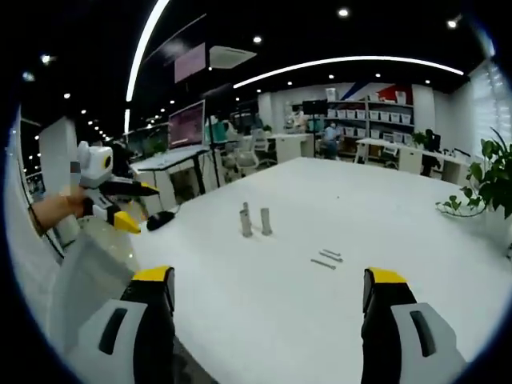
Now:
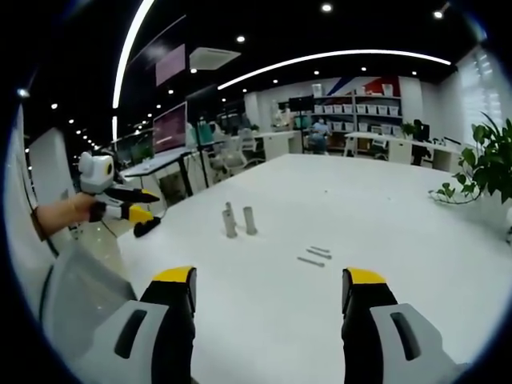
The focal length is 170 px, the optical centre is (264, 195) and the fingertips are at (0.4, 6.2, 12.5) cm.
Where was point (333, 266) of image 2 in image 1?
[343, 269]
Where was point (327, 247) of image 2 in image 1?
[338, 251]
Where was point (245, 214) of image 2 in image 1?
[262, 214]
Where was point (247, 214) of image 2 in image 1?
[264, 215]
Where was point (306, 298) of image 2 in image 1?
[320, 299]
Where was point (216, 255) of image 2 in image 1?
[232, 253]
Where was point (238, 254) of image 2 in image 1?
[253, 253]
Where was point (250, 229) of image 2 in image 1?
[266, 229]
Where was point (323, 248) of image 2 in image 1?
[334, 251]
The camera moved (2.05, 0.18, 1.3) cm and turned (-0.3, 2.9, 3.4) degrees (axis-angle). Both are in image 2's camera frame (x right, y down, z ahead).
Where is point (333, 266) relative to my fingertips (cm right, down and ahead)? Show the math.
Same point in image 1: (343, 269)
Lens distortion: too large to triangulate
Depth ~ 26.3 cm
Right of the camera ~ 12.1 cm
Down from the camera ~ 12.6 cm
Offset = (right, down, depth) - fingertips = (12.1, 12.6, 26.3) - (0.4, 6.2, 12.5) = (11.7, 6.4, 13.8) cm
Between the fingers? no
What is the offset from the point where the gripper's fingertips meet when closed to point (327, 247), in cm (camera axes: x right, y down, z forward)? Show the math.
Same point in image 1: (338, 251)
Lens distortion: too large to triangulate
Depth ~ 31.2 cm
Right of the camera ~ 12.7 cm
Down from the camera ~ 10.4 cm
Offset = (right, down, depth) - fingertips = (12.7, 10.4, 31.2) - (0.4, 6.2, 12.5) = (12.3, 4.2, 18.7) cm
Between the fingers? no
